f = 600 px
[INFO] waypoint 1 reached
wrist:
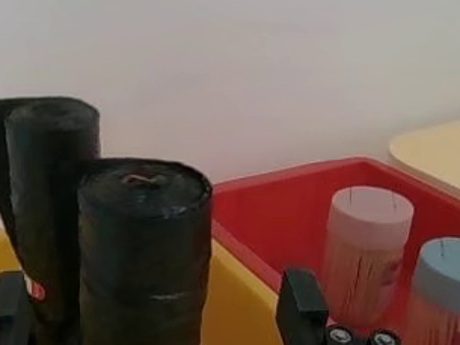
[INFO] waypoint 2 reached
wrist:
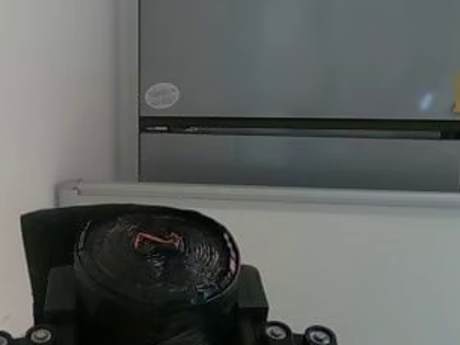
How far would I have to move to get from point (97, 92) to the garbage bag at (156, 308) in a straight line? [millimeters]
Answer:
927 mm
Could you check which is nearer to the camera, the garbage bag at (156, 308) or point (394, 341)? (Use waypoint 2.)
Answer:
The garbage bag at (156, 308)
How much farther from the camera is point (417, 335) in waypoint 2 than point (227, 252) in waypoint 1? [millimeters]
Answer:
524 mm
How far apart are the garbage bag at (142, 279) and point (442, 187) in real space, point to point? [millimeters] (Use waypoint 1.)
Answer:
306 mm
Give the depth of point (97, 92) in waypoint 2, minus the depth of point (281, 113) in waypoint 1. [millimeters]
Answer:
494 mm
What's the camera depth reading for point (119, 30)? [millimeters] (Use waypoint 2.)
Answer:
1135 mm
